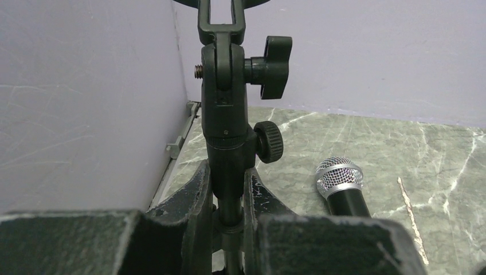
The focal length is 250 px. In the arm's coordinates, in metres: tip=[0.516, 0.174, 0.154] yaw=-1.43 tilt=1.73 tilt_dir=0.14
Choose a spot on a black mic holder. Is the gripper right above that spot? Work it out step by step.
Black mic holder: pixel (224, 109)
Where the gripper would land: (232, 168)
Error right in the picture ≈ -0.001 m
Error up in the picture ≈ -0.007 m (measured in the arm's xy plane; from this camera angle, the point appears above the landing spot)
Picture right, in the arm's axes = (cos(yaw), sin(yaw)) = (cos(-1.43), sin(-1.43)) = (0.140, -0.990)
Picture up, in the arm's axes = (-sin(yaw), cos(yaw)) = (0.990, 0.140)
Move = error right × picture right + error up × picture up = -0.001 × (0.140, -0.990) + (-0.007) × (0.990, 0.140) = (-0.007, 0.000) m
New position = tip + move = (0.516, 0.174) + (-0.007, 0.000) = (0.509, 0.174) m
Length of the move = √((-0.007)² + 0.000²) = 0.007 m
Lined up (within 0.02 m)? 0.007 < 0.02, so yes
